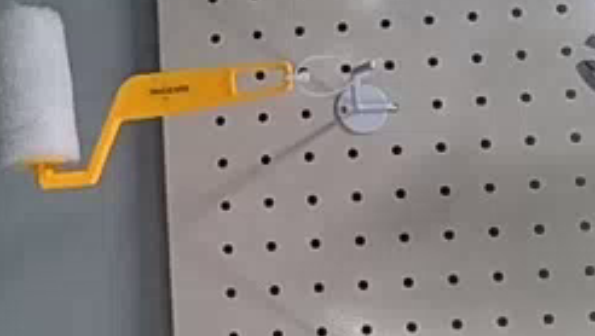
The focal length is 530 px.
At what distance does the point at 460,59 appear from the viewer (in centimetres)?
37.0

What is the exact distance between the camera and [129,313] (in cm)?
36.4

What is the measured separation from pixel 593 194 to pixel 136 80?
11.64 inches

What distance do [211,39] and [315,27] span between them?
71mm

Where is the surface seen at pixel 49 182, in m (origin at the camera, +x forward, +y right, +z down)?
(0.264, -0.132, 0.007)

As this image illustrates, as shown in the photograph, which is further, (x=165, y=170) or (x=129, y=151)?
(x=129, y=151)

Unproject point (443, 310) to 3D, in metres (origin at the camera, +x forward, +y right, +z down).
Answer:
(0.346, 0.093, 0.093)

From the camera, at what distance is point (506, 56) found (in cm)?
37.2

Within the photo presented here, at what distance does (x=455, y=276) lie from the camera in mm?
351

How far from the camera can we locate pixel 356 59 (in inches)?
14.43

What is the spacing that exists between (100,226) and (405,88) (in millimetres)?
236

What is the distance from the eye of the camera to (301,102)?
360 millimetres

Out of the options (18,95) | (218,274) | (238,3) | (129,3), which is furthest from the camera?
(129,3)

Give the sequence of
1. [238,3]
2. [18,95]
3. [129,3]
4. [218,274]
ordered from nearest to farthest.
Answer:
[18,95] < [218,274] < [238,3] < [129,3]

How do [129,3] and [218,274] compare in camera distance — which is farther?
[129,3]

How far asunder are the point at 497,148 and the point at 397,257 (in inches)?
3.81

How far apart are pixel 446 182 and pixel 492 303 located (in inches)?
3.27

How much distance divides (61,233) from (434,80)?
285mm

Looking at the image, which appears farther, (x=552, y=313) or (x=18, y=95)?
(x=552, y=313)

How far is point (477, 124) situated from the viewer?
0.364 metres

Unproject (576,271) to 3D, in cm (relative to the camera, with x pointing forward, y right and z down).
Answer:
(35.5, 17.7, 6.8)

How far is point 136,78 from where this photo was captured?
0.273 metres

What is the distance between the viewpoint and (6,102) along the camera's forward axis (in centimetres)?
24.6
